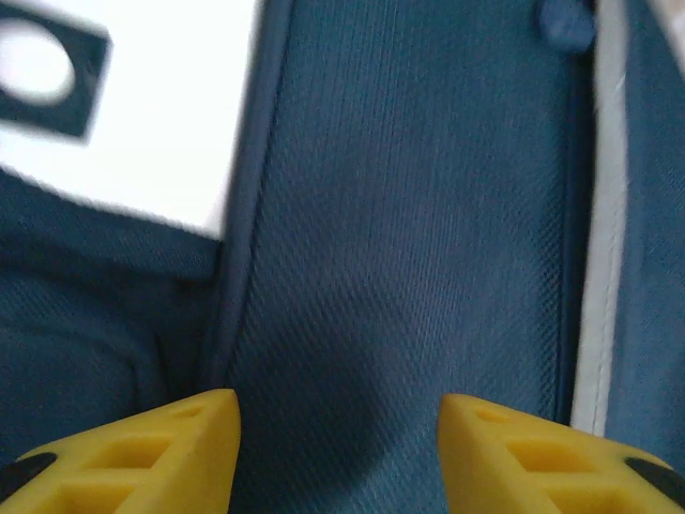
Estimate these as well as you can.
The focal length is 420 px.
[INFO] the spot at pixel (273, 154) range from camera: 10.8 cm
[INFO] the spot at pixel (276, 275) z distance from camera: 10.6 cm
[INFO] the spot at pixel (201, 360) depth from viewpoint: 10.2 cm
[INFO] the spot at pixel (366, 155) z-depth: 11.6 cm
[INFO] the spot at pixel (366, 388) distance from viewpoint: 11.3 cm
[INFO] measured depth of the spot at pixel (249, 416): 10.4 cm
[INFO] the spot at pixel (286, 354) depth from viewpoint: 10.6 cm
